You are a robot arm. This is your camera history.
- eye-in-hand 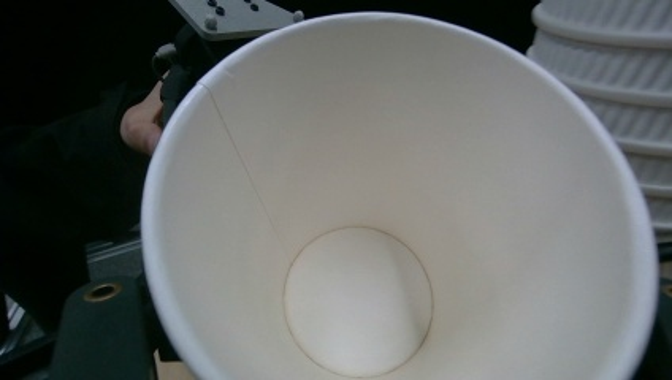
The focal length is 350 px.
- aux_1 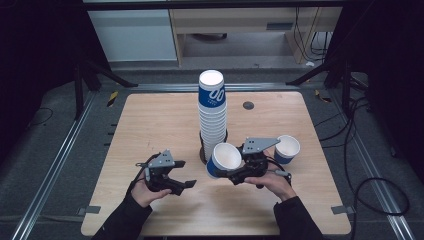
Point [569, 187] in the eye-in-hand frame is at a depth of 0.069 m.
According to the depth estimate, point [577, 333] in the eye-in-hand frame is 0.060 m from the camera.
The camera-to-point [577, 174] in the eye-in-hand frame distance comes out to 0.067 m.
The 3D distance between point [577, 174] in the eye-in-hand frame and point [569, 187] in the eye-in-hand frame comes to 0.003 m.
